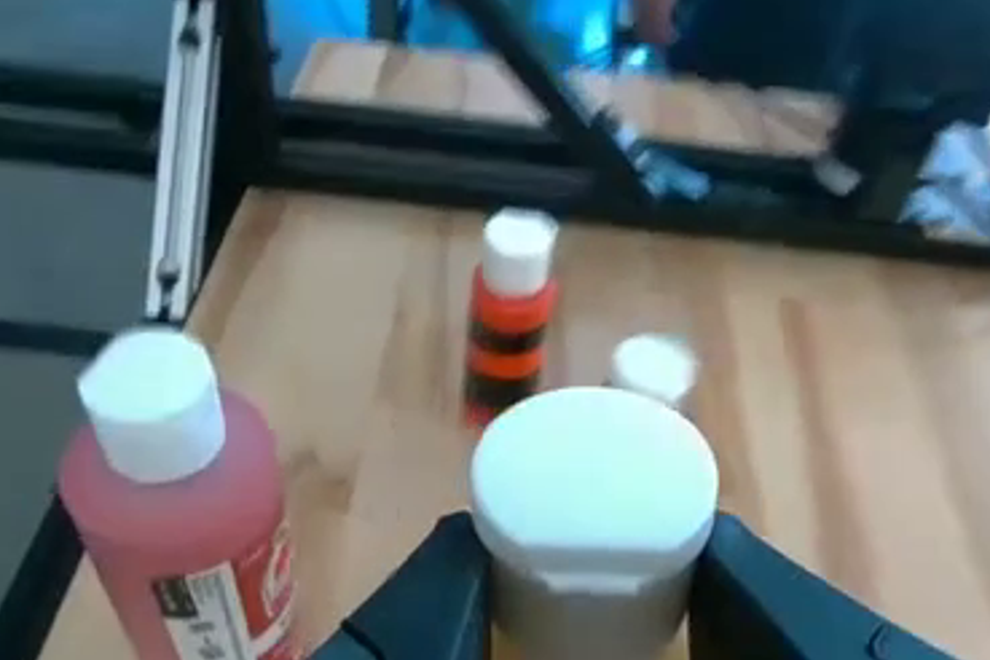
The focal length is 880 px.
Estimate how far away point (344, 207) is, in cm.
49.7
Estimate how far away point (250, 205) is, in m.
0.49
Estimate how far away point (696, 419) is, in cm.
41.4
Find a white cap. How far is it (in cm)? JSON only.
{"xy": [146, 382], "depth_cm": 18.3}
